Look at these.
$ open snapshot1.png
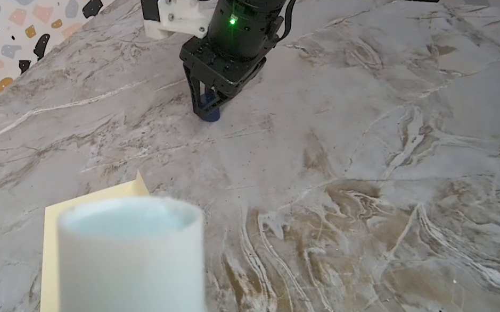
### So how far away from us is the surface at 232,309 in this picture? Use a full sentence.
The camera is separated from the surface at 232,309 by 30.4 cm.

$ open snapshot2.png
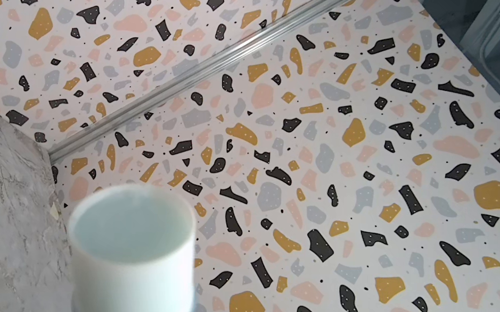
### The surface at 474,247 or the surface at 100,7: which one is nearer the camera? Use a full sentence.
Of the surface at 474,247 and the surface at 100,7, the shallower in depth is the surface at 100,7.

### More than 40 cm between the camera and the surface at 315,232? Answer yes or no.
yes

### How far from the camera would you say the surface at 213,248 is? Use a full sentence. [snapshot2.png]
The range from the camera to the surface at 213,248 is 78.2 cm.

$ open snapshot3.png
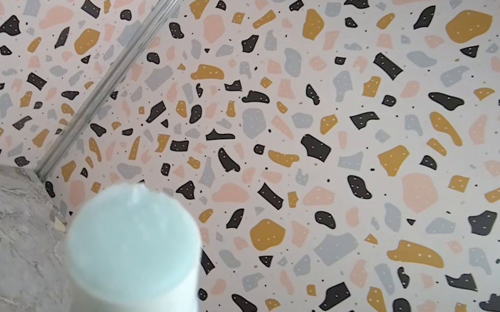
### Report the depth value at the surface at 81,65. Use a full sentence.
Measured from the camera, the surface at 81,65 is 73.4 cm away.

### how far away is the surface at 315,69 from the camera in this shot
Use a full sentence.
Looking through the camera, the surface at 315,69 is about 78.5 cm away.

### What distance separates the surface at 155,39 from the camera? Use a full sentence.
The camera is separated from the surface at 155,39 by 83.5 cm.

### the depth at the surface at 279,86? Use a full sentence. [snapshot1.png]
Relative to the camera, the surface at 279,86 sits at a depth of 48.8 cm.

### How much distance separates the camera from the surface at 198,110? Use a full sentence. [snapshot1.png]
Along the camera's viewing axis, the surface at 198,110 is 43.7 cm out.

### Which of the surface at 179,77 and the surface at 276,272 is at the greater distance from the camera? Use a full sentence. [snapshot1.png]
Comparing how far the surface at 179,77 and the surface at 276,272 are from the camera, the farther is the surface at 179,77.

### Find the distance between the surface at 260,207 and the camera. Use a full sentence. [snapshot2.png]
From the lens, the surface at 260,207 is about 81.0 cm away.

